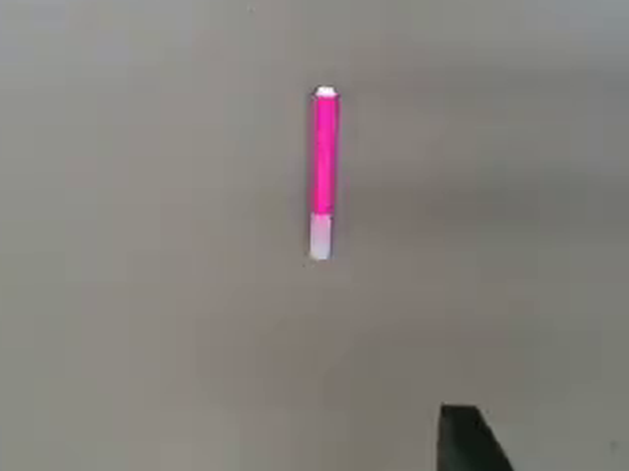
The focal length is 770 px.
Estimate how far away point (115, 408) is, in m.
0.635
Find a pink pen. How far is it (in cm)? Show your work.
Location: (321, 173)
Edges: (321, 260), (326, 88)
Size in pixels = √((326 - 321)² + (260 - 88)²) = 172 px
True size ≈ 13.4 cm
Distance from the camera = focal length × true size / size in pixels = 770 × 13.4 / 172 = 60.0 cm
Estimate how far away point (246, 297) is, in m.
0.614
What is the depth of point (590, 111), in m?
0.584
